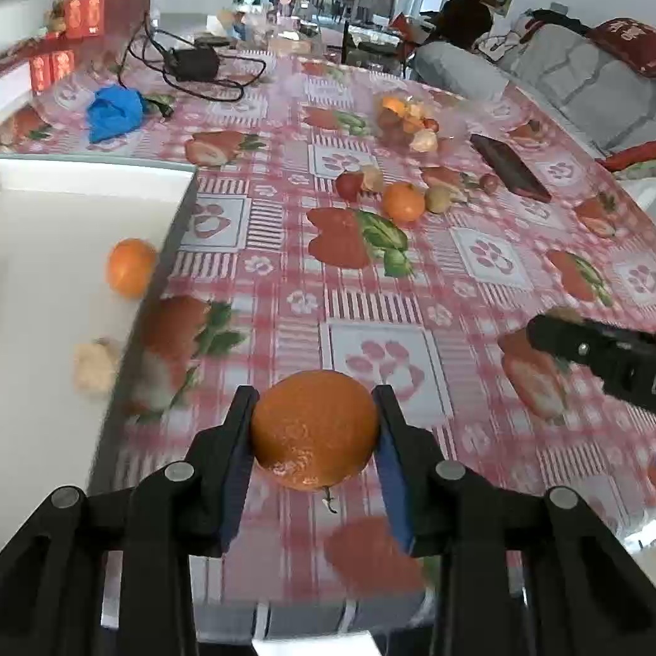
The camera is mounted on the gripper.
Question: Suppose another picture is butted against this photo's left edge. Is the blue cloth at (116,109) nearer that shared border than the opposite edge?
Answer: Yes

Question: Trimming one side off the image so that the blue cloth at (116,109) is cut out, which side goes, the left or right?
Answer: Left

